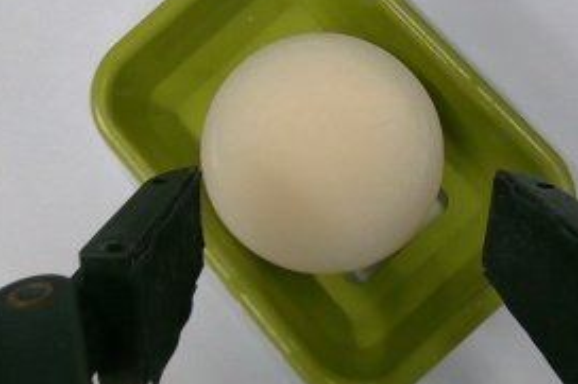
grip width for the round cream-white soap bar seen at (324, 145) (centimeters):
6.3
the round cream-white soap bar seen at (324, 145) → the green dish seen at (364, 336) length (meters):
0.065
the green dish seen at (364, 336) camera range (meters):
0.143
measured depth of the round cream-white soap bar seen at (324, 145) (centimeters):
11.7
